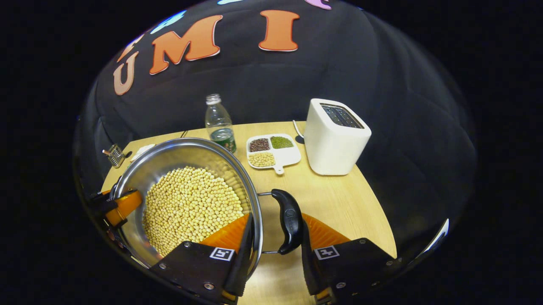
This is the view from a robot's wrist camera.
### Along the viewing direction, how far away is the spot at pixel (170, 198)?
Roughly 17.0 cm

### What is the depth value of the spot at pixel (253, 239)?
Roughly 10.5 cm

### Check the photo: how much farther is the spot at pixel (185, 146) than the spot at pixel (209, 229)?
Roughly 3.3 cm

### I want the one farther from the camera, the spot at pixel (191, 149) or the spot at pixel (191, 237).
The spot at pixel (191, 149)

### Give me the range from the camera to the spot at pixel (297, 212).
Roughly 11.8 cm

